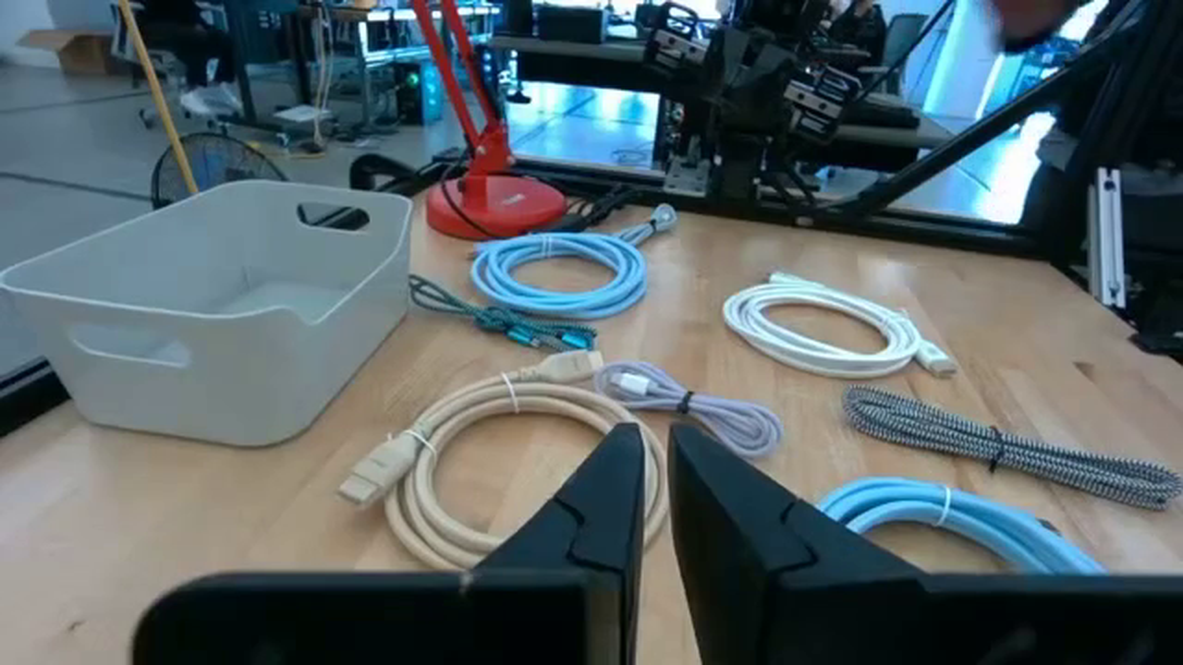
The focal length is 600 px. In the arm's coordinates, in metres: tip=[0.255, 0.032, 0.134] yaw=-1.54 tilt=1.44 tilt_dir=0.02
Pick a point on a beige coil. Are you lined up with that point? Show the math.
Beige coil: at (485, 444)
Going straight down, the gripper lands: below the picture
Error right in the picture ≈ -0.061 m
Error up in the picture ≈ 0.174 m
Picture right, in the arm's axes = (cos(yaw), sin(yaw)) = (cos(-1.54), sin(-1.54)) = (0.031, -1.000)
Picture up, in the arm's axes = (-sin(yaw), cos(yaw)) = (1.000, 0.031)
Move = error right · picture right + error up · picture up = -0.061 · (0.031, -1.000) + 0.174 · (1.000, 0.031) = (0.172, 0.066) m
Target = tip + move = (0.255, 0.032) + (0.172, 0.066) = (0.427, 0.098) m
Length of the move = √(0.172² + 0.066²) = 0.184 m
Lined up (within 0.02 m)? 0.184 ≥ 0.02, so no
